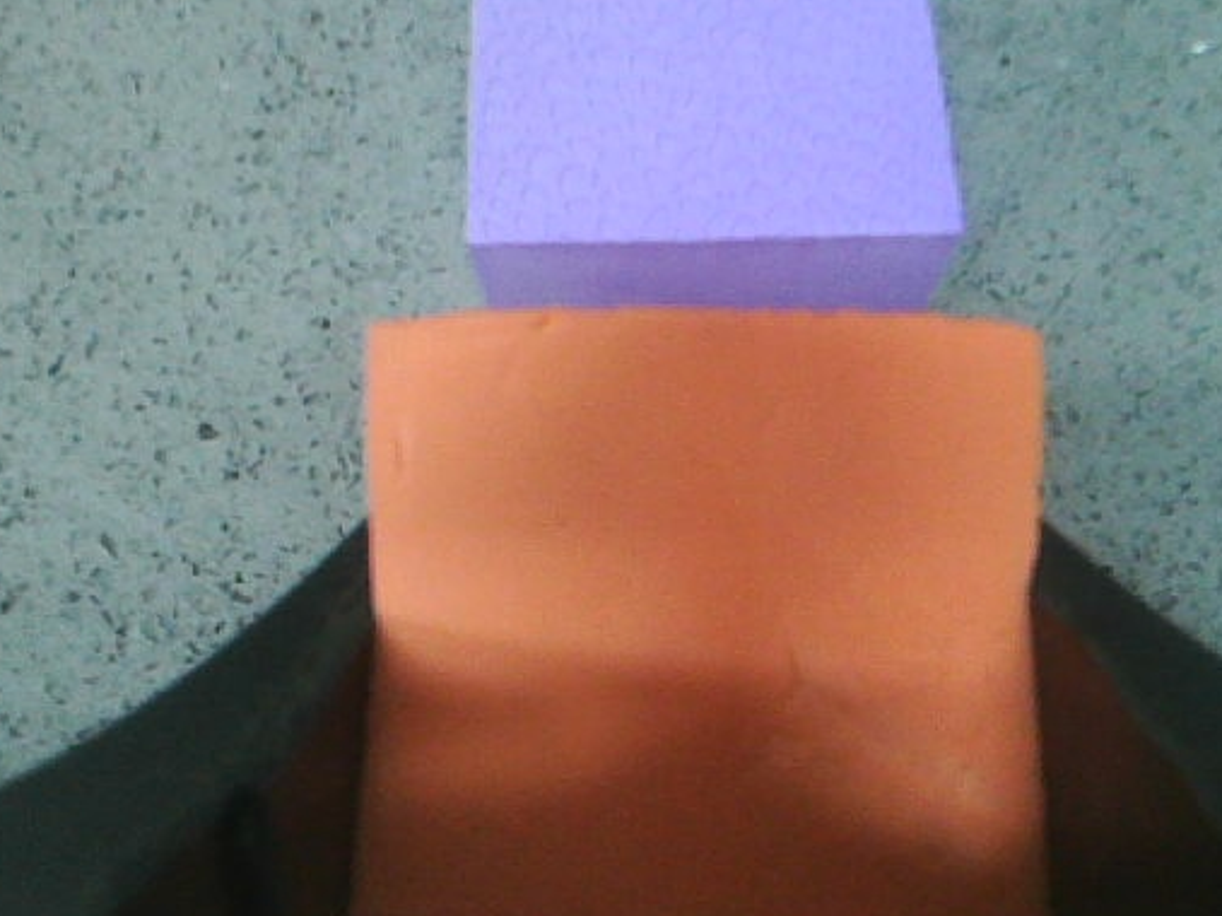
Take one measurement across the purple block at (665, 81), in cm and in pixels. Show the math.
True span ≈ 5.9 cm
Edge pixels: (471, 81), (938, 81)
Span in the image = 938 - 471 = 467 px
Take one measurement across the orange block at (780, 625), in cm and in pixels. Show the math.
True span ≈ 5.3 cm
Edge pixels: (379, 625), (1027, 625)
Span in the image = 1027 - 379 = 648 px
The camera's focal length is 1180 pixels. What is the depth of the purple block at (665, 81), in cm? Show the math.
Distance = focal length × true span / span in the image = 1180 × 5.9 / 467 = 14.9 cm
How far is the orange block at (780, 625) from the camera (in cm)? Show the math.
Distance = focal length × true span / span in the image = 1180 × 5.3 / 648 = 9.7 cm
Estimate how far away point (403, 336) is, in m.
0.096
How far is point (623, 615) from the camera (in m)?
0.094
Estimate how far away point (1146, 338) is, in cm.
20.2
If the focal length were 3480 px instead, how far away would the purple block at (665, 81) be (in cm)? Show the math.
Distance = focal length × true span / span in the image = 3480 × 5.9 / 467 = 44.0 cm
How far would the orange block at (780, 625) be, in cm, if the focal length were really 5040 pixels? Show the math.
Distance = focal length × true span / span in the image = 5040 × 5.3 / 648 = 41.2 cm
